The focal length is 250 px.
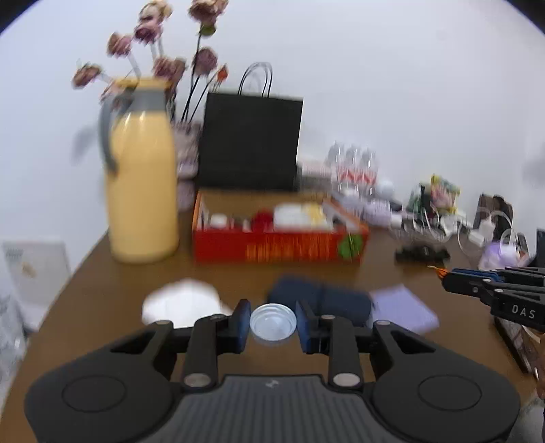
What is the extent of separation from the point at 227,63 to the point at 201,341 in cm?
75.1

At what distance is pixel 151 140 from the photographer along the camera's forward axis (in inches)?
13.29

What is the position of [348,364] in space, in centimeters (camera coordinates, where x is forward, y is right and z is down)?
(6.7, 2.2, 3.5)

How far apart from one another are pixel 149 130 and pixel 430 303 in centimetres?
54.7

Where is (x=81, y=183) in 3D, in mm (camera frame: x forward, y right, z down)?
(628, -627, -205)

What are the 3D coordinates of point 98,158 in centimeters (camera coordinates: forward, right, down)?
(61.2, -54.5, -27.3)

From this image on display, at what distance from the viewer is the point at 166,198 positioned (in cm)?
39.6

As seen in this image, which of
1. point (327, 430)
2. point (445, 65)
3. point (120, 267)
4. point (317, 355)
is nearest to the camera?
point (327, 430)

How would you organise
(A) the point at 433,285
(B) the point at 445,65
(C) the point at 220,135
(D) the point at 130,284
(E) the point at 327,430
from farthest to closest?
(B) the point at 445,65, (C) the point at 220,135, (A) the point at 433,285, (D) the point at 130,284, (E) the point at 327,430

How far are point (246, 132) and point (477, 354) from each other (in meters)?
0.669

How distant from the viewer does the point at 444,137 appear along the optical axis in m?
0.795

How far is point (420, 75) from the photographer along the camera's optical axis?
664mm

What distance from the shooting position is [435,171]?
2.808 ft

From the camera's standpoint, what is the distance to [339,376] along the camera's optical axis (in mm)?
62

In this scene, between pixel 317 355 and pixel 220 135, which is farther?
pixel 220 135

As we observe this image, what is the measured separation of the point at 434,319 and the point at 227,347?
1.192ft

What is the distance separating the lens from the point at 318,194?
2.273 ft

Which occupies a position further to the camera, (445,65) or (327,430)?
(445,65)

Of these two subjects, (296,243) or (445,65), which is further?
(445,65)

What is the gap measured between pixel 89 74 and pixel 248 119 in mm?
437

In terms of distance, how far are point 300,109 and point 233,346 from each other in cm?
62.4

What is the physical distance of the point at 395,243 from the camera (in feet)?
1.981

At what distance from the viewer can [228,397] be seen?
5.3 centimetres
